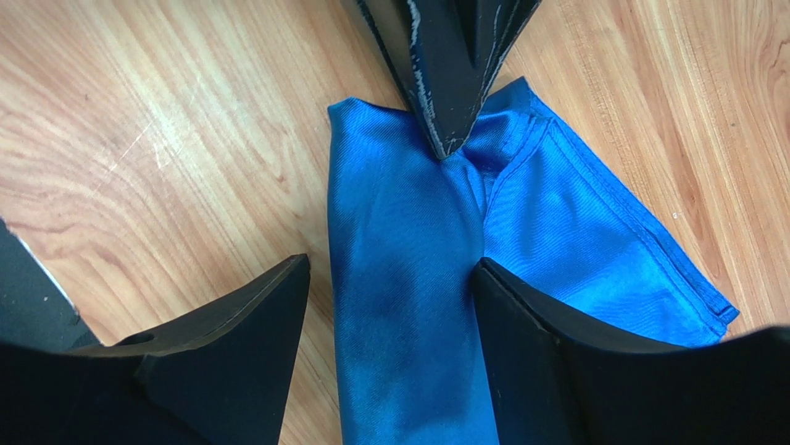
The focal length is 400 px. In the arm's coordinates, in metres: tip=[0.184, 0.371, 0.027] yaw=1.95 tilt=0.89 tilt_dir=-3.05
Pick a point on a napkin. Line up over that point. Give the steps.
Napkin: pixel (408, 306)
Where the gripper would land: (388, 266)
Gap right in the image ≈ 0.008 m
Gap up in the image ≈ -0.015 m
Image right, in the arm's axes = (cos(yaw), sin(yaw)) = (cos(1.95), sin(1.95)) = (-0.370, 0.929)
Image up, in the arm's axes = (-sin(yaw), cos(yaw)) = (-0.929, -0.370)
Move = gap right * image right + gap up * image up = 0.008 * (-0.370, 0.929) + (-0.015) * (-0.929, -0.370) = (0.011, 0.013) m
Goal = tip + move = (0.184, 0.371) + (0.011, 0.013) = (0.195, 0.384) m
Distance to move = sqrt(0.011^2 + 0.013^2) = 0.017 m
Lined up before moving (within 0.02 m)? 0.017 < 0.02, so yes
